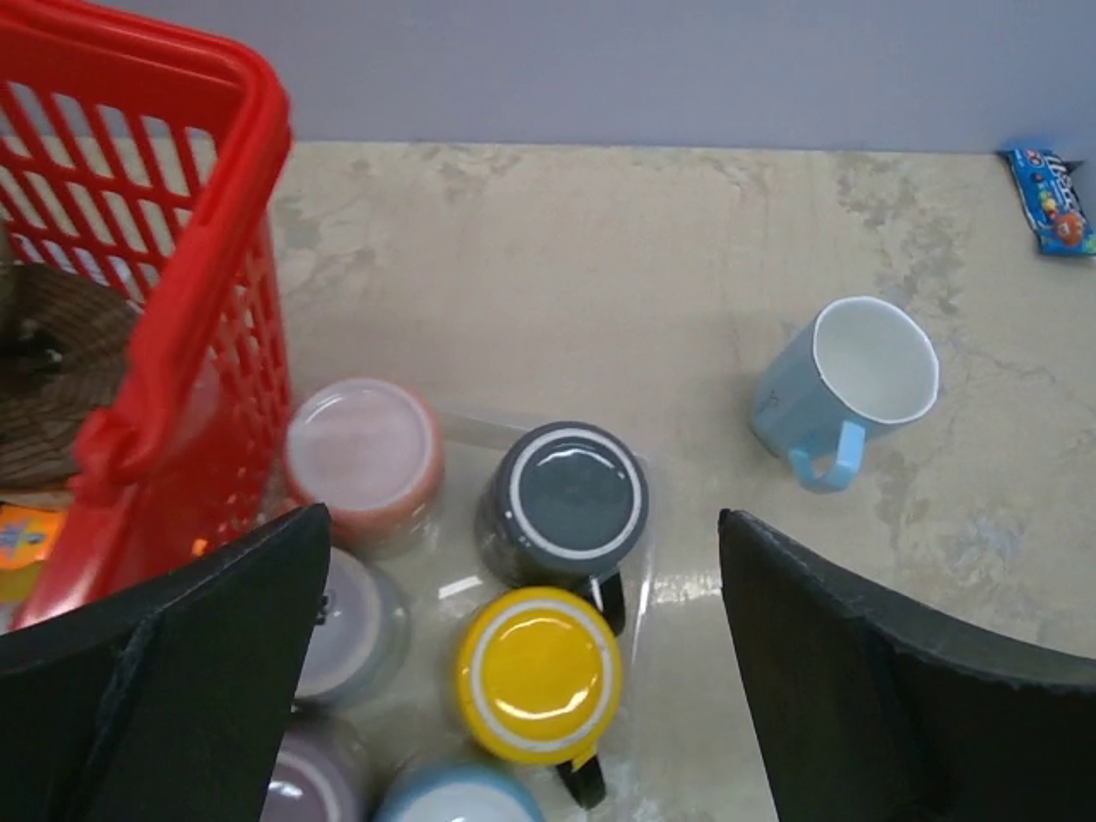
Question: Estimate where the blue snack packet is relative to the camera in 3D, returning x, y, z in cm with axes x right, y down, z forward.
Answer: (45.1, -19.2, 60.3)

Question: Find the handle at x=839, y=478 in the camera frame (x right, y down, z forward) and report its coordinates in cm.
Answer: (16.0, 3.5, 37.9)

